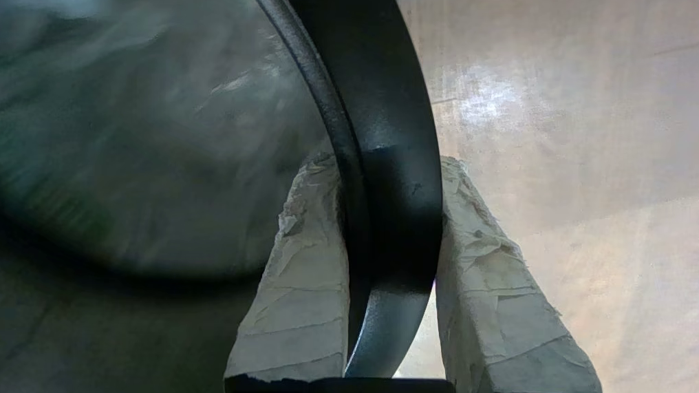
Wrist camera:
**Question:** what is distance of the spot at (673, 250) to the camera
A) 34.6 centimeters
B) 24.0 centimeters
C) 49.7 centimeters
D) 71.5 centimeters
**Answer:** D

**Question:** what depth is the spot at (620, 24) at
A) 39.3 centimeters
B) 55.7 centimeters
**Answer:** B

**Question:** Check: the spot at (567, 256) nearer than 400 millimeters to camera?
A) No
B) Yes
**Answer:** A

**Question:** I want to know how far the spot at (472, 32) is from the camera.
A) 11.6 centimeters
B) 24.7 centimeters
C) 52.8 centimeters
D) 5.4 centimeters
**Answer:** C

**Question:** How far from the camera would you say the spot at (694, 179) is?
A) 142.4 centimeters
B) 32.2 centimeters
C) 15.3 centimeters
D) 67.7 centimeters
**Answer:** D

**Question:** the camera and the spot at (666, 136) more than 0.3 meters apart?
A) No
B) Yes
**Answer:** B

